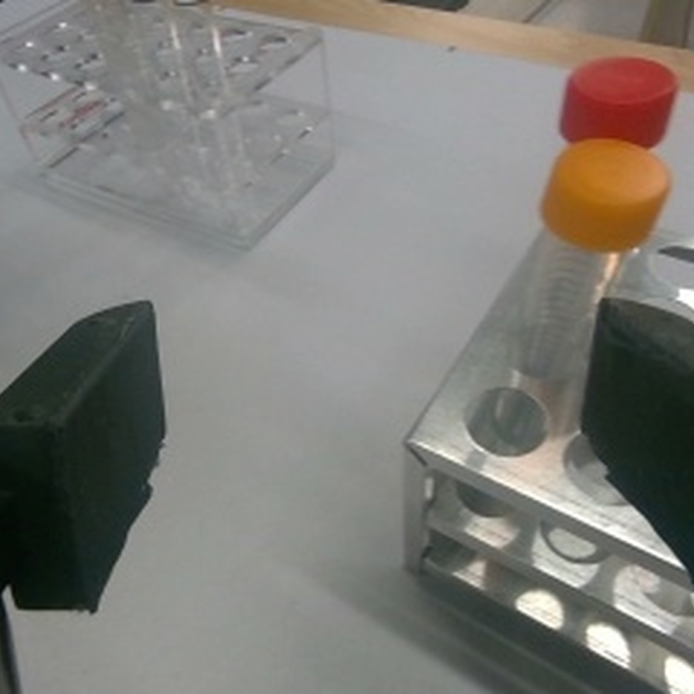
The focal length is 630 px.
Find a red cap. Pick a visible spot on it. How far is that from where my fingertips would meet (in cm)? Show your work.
Where the fingertips would meet: at (378, 383), depth: about 11.2 cm
Red cap: at (620, 91), depth: about 12.0 cm
Ahead = object depth - fingertip depth = 12.0 - 11.2 = 0.8 cm
Right of the fingertips: about 4.7 cm
Down from the fingertips: about -5.6 cm
Distance = sqrt(ahead^2 + right^2 + down^2) = sqrt(0.8^2 + 4.7^2 + (-5.6)^2) = 7.4 cm
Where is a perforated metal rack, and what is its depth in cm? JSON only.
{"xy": [527, 536], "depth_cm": 15.6}
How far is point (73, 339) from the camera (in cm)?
8.8
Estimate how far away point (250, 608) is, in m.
0.193
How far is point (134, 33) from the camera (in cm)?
27.4
